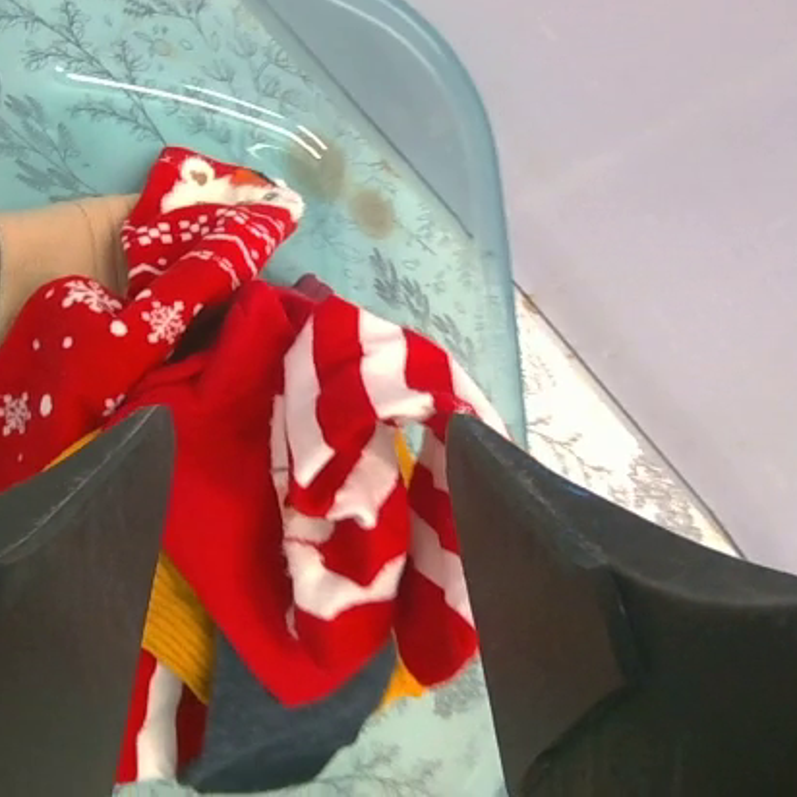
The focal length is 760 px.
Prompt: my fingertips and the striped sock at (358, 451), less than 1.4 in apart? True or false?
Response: False

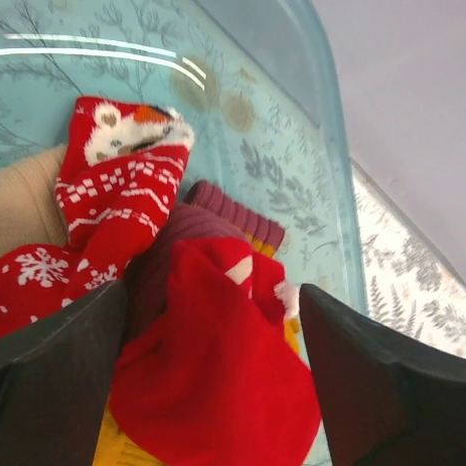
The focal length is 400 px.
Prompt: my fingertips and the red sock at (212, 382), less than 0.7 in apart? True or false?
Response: False

